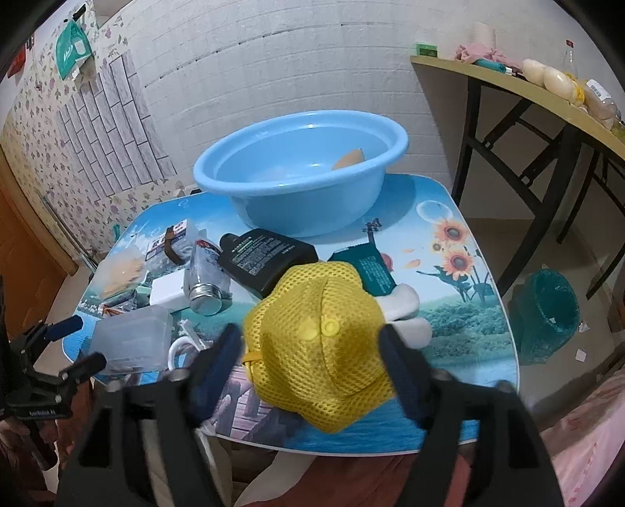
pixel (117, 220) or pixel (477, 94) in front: pixel (477, 94)
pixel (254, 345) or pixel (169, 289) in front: pixel (254, 345)
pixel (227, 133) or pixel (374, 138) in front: pixel (374, 138)
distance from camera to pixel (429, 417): 56 mm
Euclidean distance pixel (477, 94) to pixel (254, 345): 774 mm
